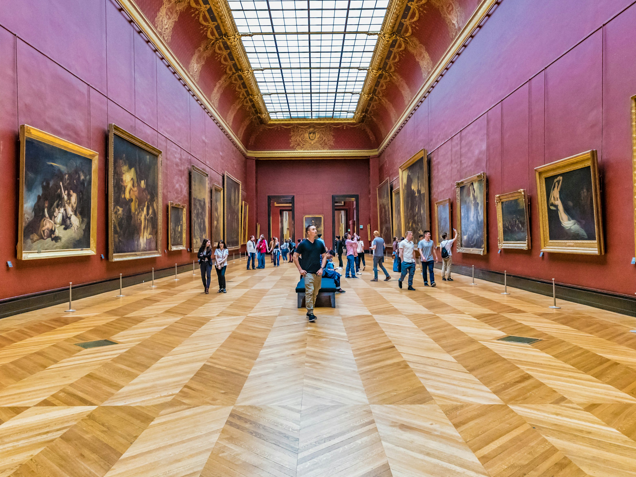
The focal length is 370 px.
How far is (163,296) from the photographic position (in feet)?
32.6

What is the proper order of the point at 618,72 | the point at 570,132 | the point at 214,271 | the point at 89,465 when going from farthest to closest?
1. the point at 214,271
2. the point at 570,132
3. the point at 618,72
4. the point at 89,465

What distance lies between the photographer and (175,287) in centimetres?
1153

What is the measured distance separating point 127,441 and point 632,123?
8527mm

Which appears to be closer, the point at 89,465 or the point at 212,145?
the point at 89,465

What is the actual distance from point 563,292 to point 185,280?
11.5 metres

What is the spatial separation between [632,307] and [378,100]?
20.9 m

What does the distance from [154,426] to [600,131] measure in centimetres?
904

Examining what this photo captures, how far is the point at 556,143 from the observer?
8874mm

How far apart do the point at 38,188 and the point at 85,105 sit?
9.67 ft

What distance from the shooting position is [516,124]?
1064 cm

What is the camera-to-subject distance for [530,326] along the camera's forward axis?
631cm

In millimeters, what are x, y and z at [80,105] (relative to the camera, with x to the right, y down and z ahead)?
(-6034, -3385, 9363)

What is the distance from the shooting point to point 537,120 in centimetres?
966

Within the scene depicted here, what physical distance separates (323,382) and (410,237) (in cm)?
775

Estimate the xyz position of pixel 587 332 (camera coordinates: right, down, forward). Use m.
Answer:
(4.14, 1.44, 5.85)

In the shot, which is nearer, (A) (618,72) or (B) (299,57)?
(A) (618,72)

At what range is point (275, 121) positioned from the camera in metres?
29.3

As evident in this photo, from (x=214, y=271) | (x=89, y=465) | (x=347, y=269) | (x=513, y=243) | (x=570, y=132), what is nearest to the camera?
(x=89, y=465)

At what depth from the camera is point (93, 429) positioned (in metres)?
2.94

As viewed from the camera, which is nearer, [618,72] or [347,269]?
[618,72]

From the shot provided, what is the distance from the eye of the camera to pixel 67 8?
345 inches

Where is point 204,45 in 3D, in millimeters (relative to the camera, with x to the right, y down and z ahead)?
(-5214, -8851, 16964)
